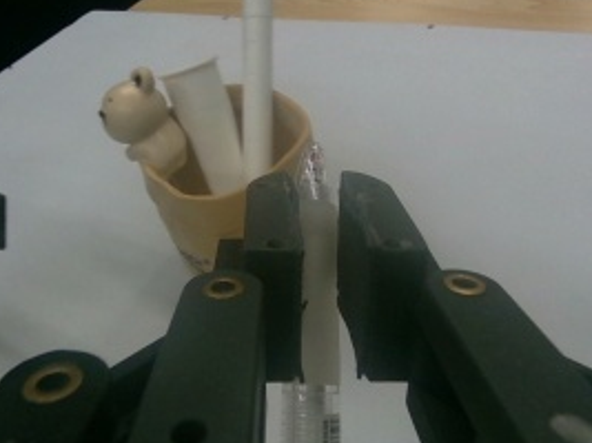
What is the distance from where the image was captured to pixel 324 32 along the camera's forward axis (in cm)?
39.7

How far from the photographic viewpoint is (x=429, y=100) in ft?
1.002

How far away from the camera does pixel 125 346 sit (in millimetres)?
223

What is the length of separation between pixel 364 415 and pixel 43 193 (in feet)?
0.845

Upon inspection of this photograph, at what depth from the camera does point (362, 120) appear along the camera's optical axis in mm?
305

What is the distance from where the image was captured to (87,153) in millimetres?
343

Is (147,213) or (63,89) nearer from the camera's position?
(147,213)

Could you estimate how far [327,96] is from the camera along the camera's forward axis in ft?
1.090

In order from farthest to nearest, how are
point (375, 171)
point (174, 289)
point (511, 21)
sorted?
point (511, 21), point (375, 171), point (174, 289)

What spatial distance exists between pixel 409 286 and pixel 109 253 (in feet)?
0.748

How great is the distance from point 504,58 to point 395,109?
84mm

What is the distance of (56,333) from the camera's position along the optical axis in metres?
0.236

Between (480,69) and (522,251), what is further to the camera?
(480,69)

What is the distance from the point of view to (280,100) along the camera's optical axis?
7.93 inches

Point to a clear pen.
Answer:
(315, 273)

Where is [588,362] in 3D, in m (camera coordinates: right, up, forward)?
(0.108, -0.052, 0.180)

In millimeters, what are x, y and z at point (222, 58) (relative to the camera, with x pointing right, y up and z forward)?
(-61, 137, 400)

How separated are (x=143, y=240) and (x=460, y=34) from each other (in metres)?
0.266
